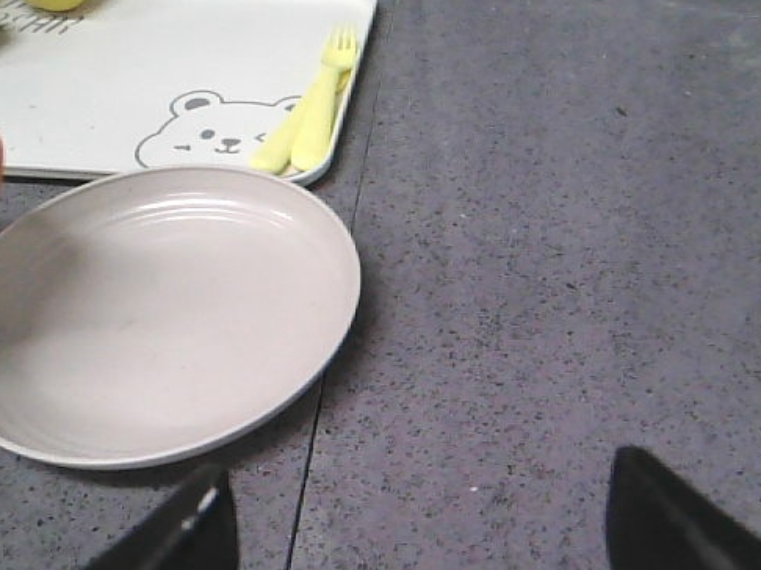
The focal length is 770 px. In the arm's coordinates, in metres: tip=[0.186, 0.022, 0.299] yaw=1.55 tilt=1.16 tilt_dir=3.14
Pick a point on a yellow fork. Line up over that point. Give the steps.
Yellow fork: at (312, 102)
Going straight down, the gripper lands: below the image
Offset right in the image ≈ -0.080 m
Offset up in the image ≈ 0.403 m
Image right, in the arm's axes = (cos(yaw), sin(yaw)) = (cos(1.55), sin(1.55)) = (0.021, 1.000)
Image up, in the arm's axes = (-sin(yaw), cos(yaw)) = (-1.000, 0.021)
Move = offset right × image right + offset up × image up = -0.080 × (0.021, 1.000) + 0.403 × (-1.000, 0.021) = (-0.405, -0.072) m
Goal = tip + move = (0.186, 0.022) + (-0.405, -0.072) = (-0.219, -0.050) m
Distance to move = √((-0.405)² + (-0.072)²) = 0.411 m
Lined up before moving (within 0.02 m)? 0.411 ≥ 0.02, so no
